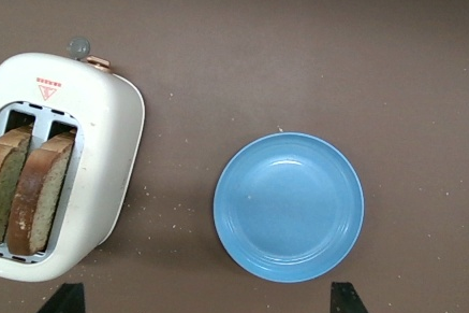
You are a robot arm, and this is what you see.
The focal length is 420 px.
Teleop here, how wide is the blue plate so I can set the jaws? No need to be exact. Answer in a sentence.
The blue plate measures 20 centimeters across.
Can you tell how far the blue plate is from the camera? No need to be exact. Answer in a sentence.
In this image, the depth of the blue plate is roughly 56 centimeters.
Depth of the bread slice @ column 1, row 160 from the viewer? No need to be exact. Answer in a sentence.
Measured from the camera, the bread slice @ column 1, row 160 is 35 centimeters away.
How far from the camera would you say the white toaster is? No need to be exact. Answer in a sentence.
Looking through the camera, the white toaster is about 39 centimeters away.
